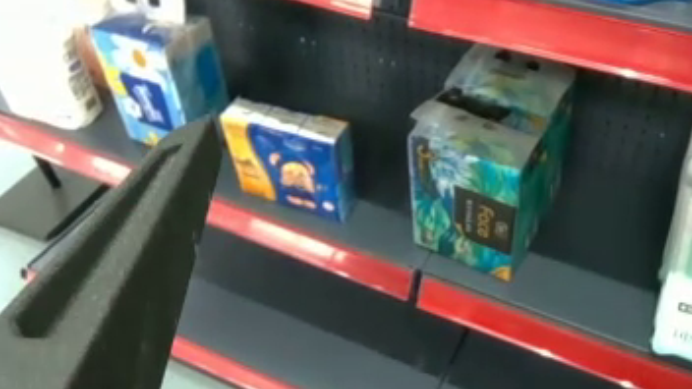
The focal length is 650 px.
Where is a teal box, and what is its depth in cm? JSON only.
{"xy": [160, 61], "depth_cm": 80.8}
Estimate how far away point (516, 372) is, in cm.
106.1
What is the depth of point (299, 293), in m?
1.171
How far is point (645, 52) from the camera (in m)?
0.466
